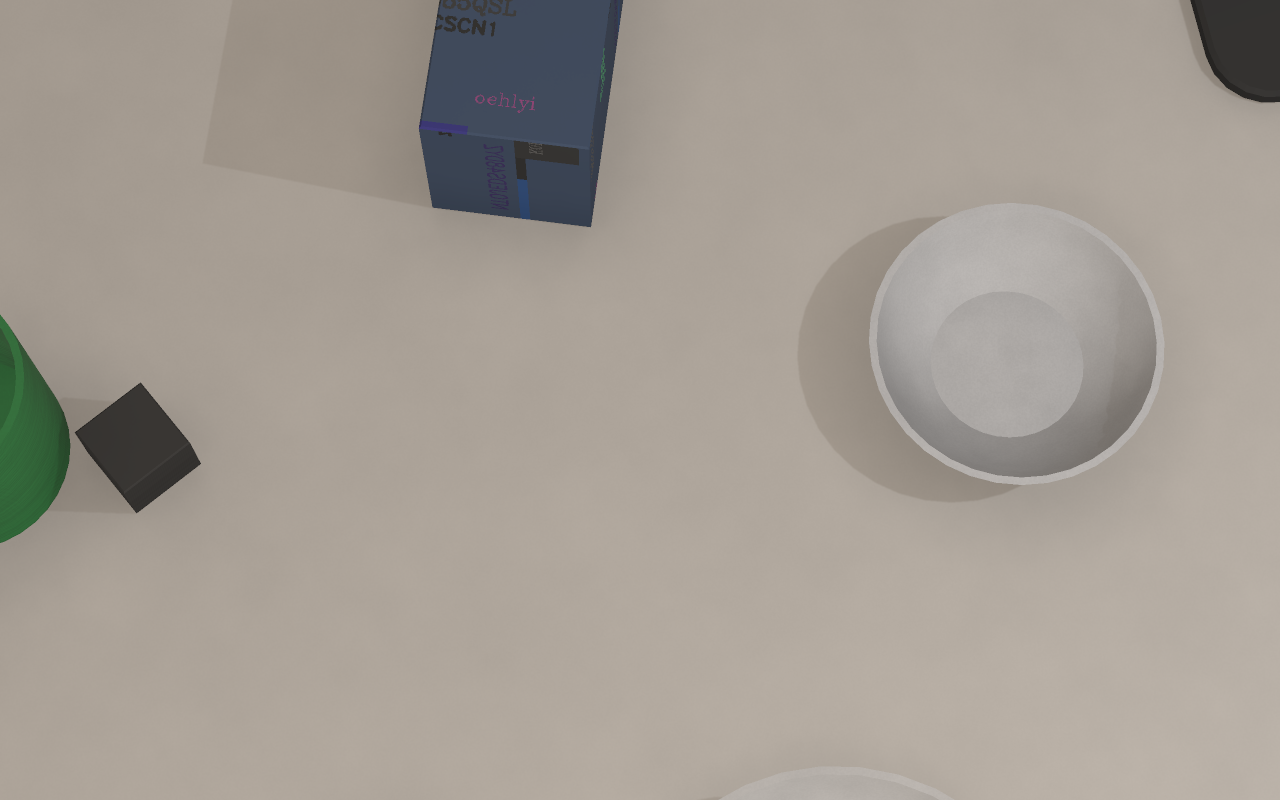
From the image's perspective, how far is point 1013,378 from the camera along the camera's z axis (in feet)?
3.77

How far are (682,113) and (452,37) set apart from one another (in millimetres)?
125

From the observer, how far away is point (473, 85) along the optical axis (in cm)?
109.4

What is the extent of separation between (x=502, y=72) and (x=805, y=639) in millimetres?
249

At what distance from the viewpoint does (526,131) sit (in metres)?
1.09

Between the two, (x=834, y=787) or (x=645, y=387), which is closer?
(x=834, y=787)

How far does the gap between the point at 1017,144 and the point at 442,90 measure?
247 millimetres

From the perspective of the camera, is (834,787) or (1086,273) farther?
(1086,273)

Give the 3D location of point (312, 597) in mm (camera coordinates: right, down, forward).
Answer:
(-128, 77, 1127)

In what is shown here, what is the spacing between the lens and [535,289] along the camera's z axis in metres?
1.16

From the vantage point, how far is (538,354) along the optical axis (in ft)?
3.79

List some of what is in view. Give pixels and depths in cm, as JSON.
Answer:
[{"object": "bowl", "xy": [1016, 343], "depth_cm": 115.4}]

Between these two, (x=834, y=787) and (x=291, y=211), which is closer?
(x=834, y=787)

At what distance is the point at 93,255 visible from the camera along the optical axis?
1.17m

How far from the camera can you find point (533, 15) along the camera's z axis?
1102 mm

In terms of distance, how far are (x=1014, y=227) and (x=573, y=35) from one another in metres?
0.19

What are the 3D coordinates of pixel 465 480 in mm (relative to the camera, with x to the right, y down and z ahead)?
(-69, 32, 1141)

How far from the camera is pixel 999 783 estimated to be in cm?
110.8
